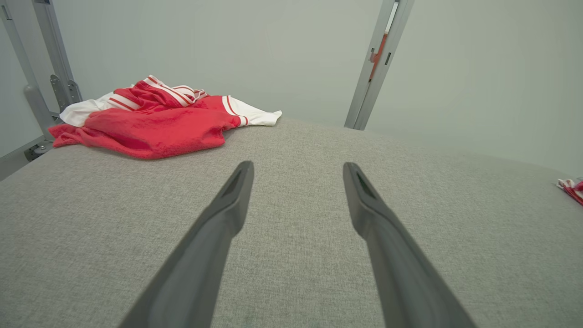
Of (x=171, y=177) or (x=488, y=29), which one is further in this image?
(x=488, y=29)

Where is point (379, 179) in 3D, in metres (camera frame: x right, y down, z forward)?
(0.126, 0.033, 0.312)

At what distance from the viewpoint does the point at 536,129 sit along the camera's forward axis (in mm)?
738

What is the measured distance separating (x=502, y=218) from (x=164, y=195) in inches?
16.65

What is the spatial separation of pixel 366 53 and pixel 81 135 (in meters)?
0.688

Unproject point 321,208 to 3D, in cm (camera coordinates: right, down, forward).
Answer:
(3.5, 6.0, 24.8)

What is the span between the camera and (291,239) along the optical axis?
0.212 m

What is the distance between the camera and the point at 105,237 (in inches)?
7.37

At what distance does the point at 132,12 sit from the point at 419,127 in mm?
988

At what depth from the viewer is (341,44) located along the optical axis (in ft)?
2.127

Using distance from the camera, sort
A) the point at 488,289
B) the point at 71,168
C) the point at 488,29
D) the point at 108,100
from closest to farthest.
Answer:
the point at 488,289 → the point at 71,168 → the point at 108,100 → the point at 488,29

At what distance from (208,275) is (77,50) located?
3.335 ft

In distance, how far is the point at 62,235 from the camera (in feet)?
0.600

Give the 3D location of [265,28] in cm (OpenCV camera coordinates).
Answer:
(-7.3, -37.0, 63.9)

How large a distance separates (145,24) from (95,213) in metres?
0.686

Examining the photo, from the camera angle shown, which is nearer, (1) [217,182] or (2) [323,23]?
(1) [217,182]

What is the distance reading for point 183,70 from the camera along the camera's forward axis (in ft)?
2.360

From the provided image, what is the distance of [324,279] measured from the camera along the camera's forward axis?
188 mm

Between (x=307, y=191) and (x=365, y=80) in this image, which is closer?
(x=307, y=191)

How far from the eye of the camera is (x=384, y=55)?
2.153 feet

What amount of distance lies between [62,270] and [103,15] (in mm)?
810

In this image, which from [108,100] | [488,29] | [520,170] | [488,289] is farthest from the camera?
[488,29]

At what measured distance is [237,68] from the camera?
70.6cm
